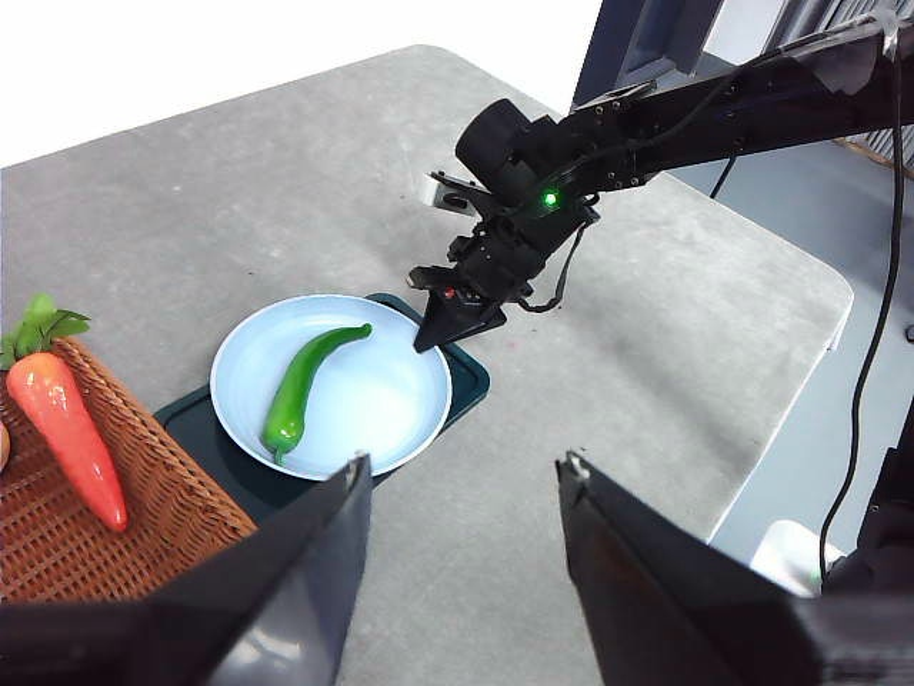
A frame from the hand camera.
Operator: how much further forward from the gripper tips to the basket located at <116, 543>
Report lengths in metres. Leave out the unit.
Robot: 0.261
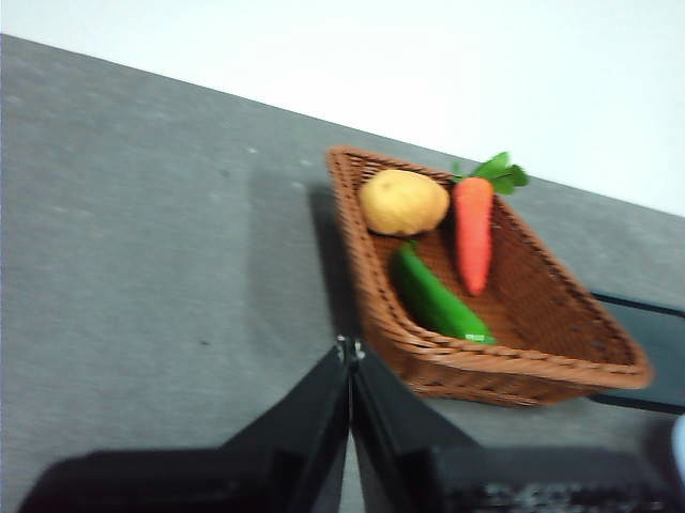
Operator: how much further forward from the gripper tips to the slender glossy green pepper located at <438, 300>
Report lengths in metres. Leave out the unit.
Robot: 0.199
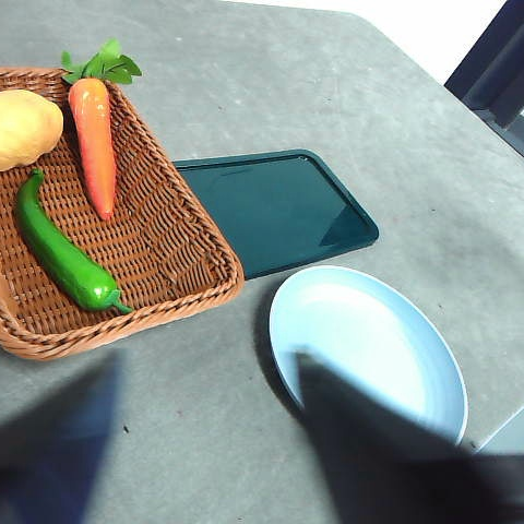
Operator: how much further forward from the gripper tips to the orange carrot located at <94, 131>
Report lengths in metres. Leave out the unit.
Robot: 0.365
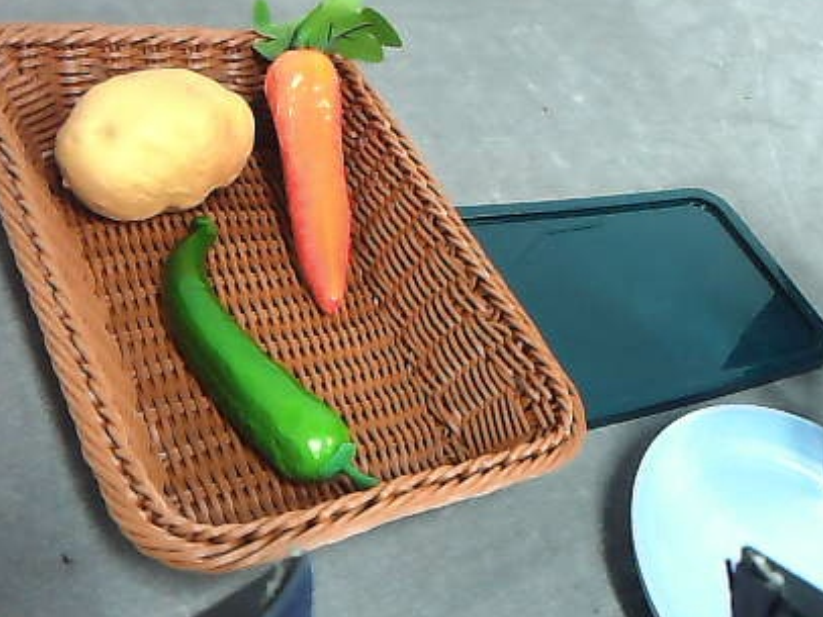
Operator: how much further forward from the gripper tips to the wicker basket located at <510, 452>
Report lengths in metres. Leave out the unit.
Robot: 0.230
